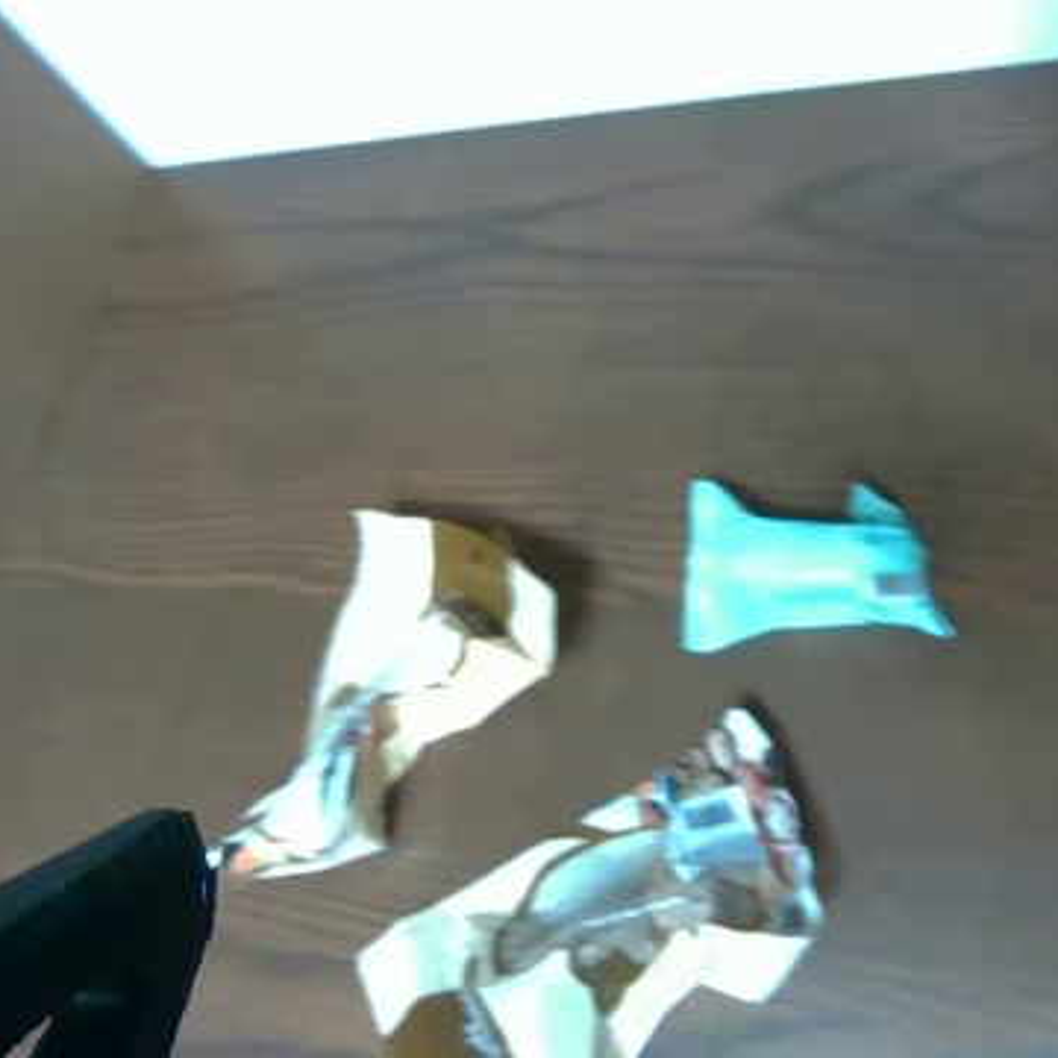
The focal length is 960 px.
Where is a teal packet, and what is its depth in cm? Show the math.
Location: (780, 574)
Endpoints: (689, 565), (924, 565)
Apparent span = 924 - 689 = 235 px
Actual span ~ 11.2 cm
Depth = focal length * actual span / apparent span = 960 * 11.2 / 235 = 45.8 cm
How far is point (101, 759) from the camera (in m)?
0.554
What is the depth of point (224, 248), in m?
0.703
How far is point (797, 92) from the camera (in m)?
0.615
